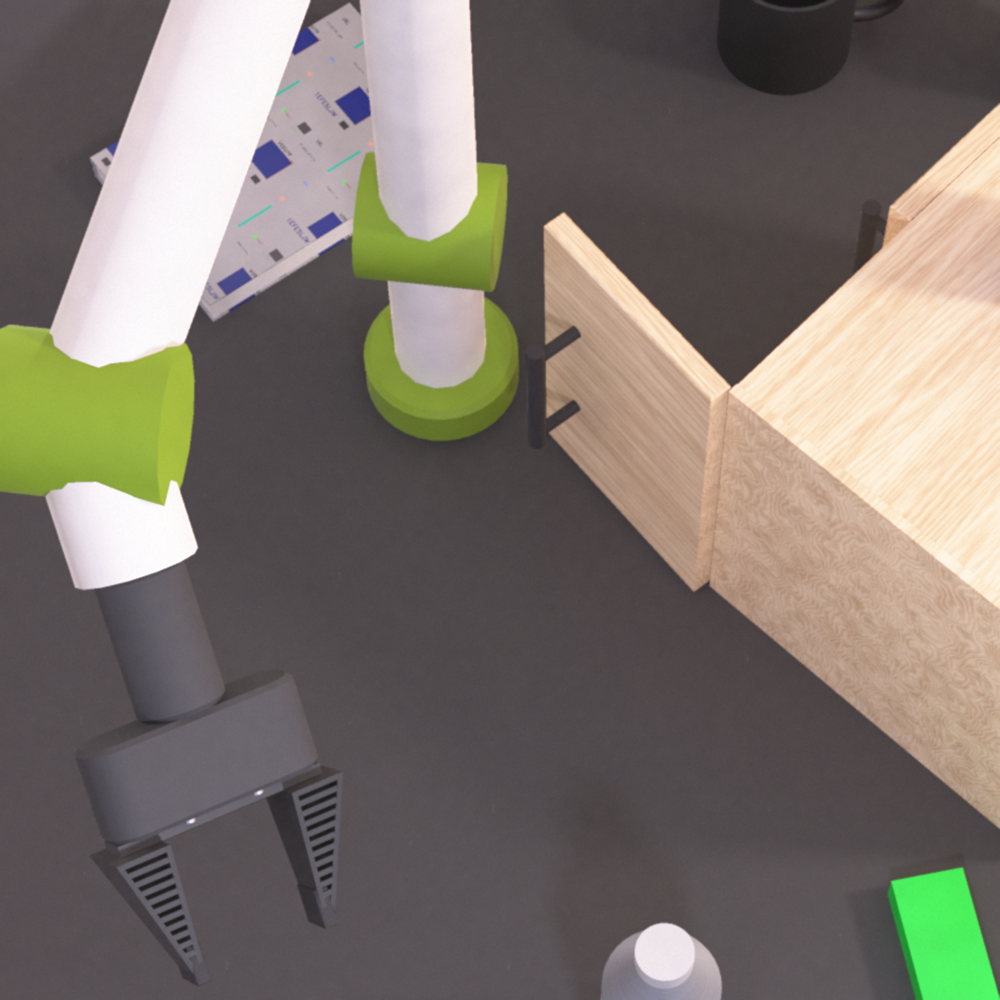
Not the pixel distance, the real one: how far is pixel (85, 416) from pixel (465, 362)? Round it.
0.5 meters.
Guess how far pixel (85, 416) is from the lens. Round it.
1.2 meters.
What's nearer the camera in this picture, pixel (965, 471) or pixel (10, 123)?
Pixel (965, 471).
